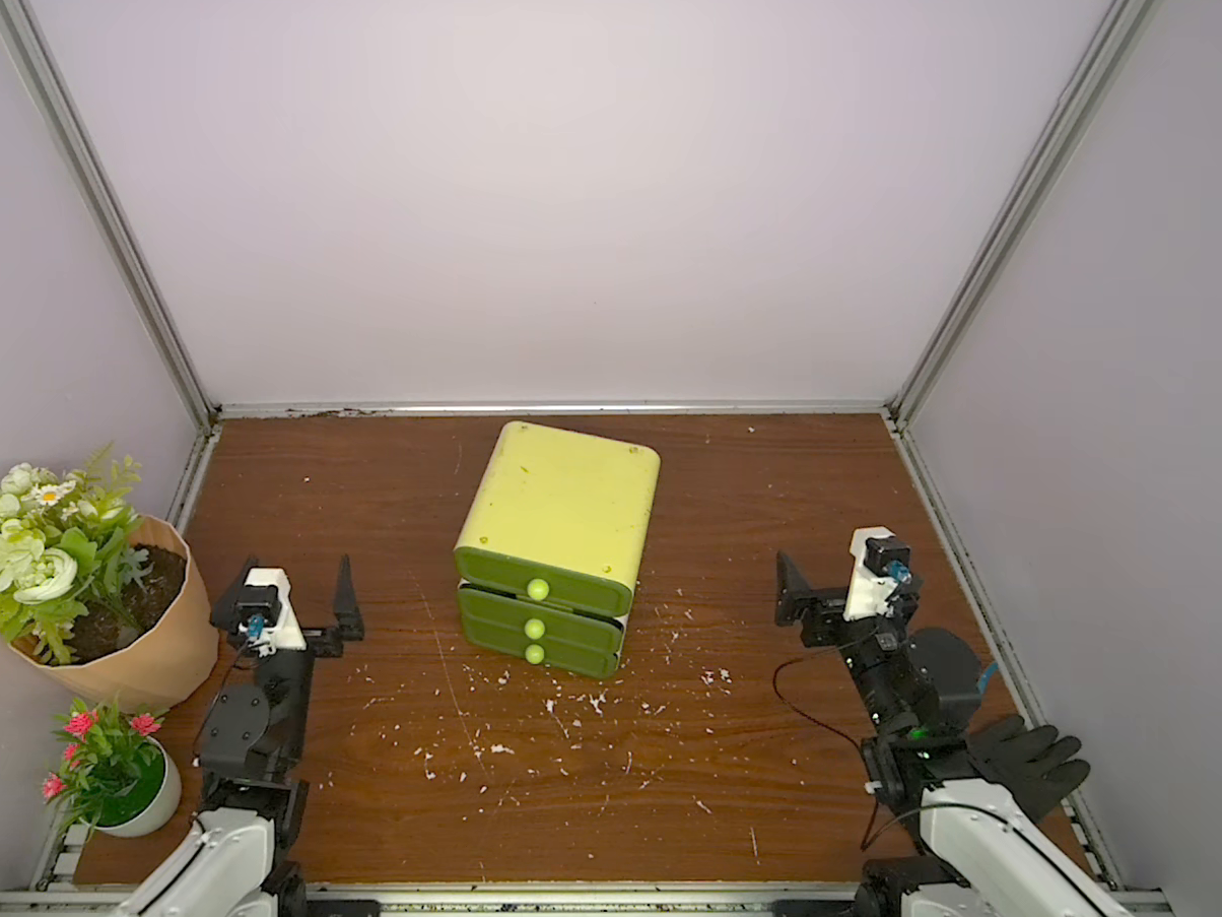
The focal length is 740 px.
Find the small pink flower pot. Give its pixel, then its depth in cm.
(119, 773), 78.4 cm
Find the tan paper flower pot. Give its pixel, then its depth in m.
(146, 647), 0.777 m
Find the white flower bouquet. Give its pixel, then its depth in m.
(51, 553), 0.690 m
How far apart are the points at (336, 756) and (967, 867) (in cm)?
64.2
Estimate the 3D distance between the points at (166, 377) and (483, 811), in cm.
81.5
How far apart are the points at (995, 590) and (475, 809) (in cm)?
79.5
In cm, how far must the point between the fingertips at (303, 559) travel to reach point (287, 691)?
14.3
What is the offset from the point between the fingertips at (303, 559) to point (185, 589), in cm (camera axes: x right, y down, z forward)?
-14.2, 3.8, 3.8
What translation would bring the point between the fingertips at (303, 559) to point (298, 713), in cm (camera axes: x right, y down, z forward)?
1.9, 13.7, -8.3
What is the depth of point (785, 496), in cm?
112.2
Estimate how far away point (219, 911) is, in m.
0.55
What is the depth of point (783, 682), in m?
0.74
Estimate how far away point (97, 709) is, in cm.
73.0
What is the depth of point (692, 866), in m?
0.80
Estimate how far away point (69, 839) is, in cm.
84.8
